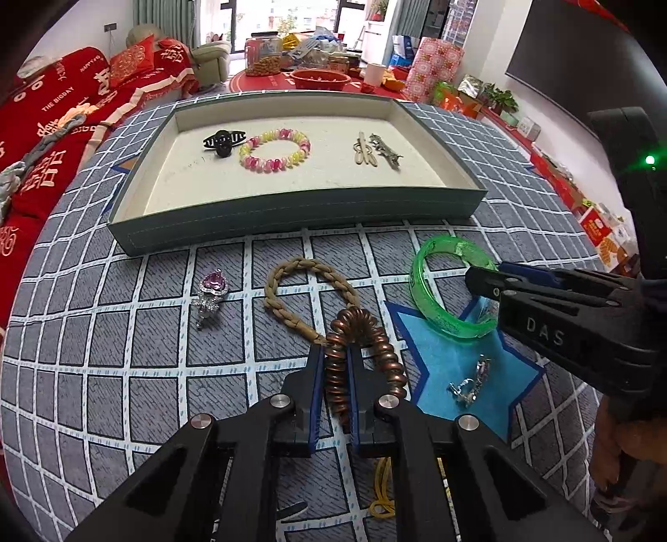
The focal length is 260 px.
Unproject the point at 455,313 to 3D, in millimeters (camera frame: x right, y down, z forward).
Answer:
(78, 19, 155)

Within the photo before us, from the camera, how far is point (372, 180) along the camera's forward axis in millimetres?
211

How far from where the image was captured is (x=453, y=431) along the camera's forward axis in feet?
0.212

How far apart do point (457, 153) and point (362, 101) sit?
14.6 centimetres

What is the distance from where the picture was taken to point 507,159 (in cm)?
33.2

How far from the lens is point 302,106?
0.866 feet

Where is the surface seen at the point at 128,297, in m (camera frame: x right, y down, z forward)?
(-0.136, 0.008, 0.128)

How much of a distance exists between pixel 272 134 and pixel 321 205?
0.135 m

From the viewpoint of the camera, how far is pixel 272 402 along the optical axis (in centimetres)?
7.5

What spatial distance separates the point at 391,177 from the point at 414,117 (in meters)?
0.118

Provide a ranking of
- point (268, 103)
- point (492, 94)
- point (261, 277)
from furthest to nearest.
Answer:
point (492, 94) > point (268, 103) > point (261, 277)

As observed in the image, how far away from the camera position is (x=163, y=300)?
13.1 cm

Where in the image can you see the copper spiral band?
[336,368]

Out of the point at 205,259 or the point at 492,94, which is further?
the point at 492,94

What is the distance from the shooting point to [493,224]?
21.5 cm

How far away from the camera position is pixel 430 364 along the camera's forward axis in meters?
0.135

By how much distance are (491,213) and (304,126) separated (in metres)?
0.228

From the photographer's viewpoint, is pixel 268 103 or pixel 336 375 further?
pixel 268 103
